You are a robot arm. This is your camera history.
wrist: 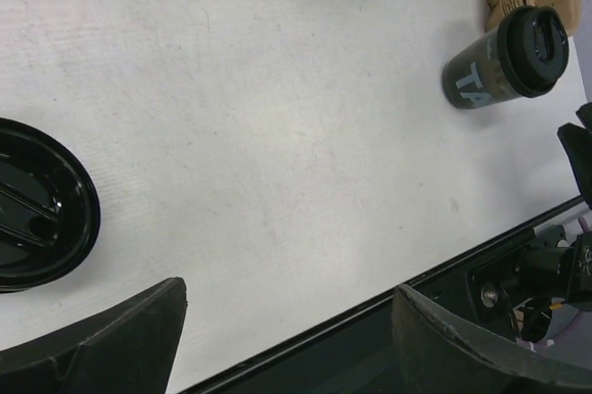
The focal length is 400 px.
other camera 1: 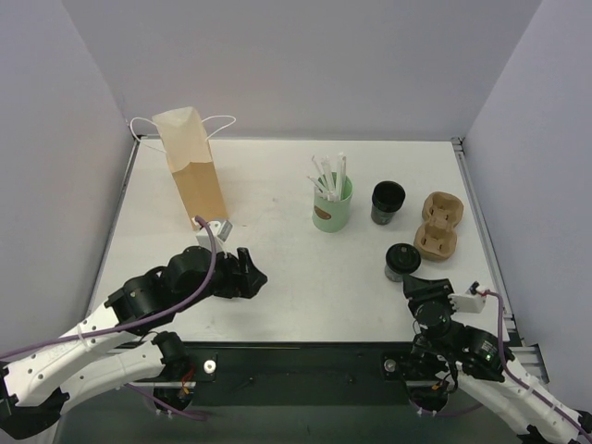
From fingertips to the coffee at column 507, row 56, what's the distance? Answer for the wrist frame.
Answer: 36 cm
